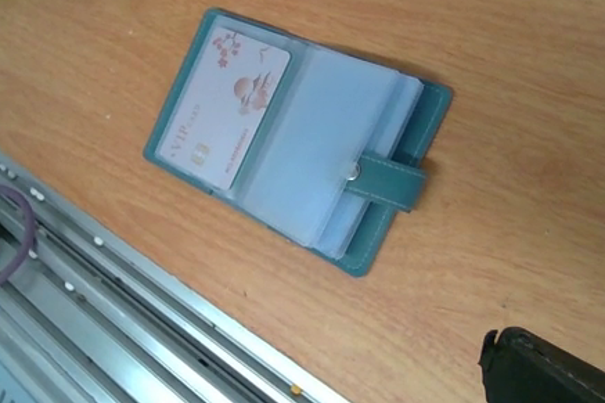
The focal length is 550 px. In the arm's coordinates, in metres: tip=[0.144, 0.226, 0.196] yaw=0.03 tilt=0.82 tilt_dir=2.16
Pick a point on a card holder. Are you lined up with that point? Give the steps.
Card holder: at (269, 118)
Where the gripper would land if lowered vertically: (428, 310)
Offset right in the image ≈ -0.074 m
Offset up in the image ≈ 0.100 m
Image right, in the arm's axes = (cos(yaw), sin(yaw)) = (cos(0.03), sin(0.03)) = (1.000, 0.030)
Image up, in the arm's axes = (-sin(yaw), cos(yaw)) = (-0.030, 1.000)
Move = offset right * image right + offset up * image up = -0.074 * (1.000, 0.030) + 0.100 * (-0.030, 1.000) = (-0.077, 0.098) m
Target = tip + move = (0.144, 0.226) + (-0.077, 0.098) = (0.067, 0.324) m
Length of the move = sqrt((-0.077)^2 + 0.098^2) = 0.125 m
Lined up (within 0.02 m)? 0.125 >= 0.02, so no
